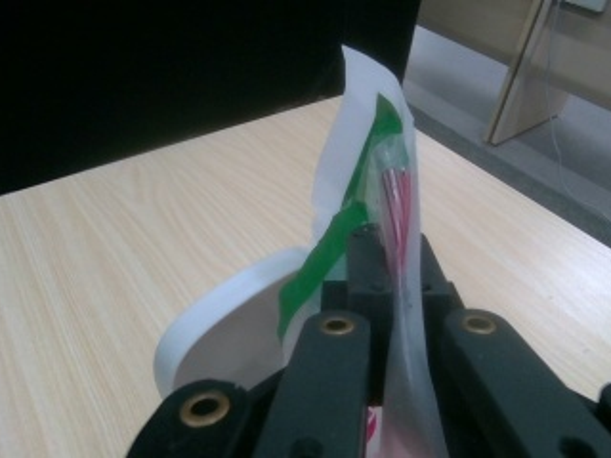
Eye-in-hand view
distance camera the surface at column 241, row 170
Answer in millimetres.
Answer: 479 mm
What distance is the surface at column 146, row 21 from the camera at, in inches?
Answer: 26 in
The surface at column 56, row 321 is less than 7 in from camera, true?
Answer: no
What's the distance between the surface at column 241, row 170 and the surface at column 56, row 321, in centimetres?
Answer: 23 cm
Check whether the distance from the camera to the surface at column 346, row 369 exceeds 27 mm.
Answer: yes
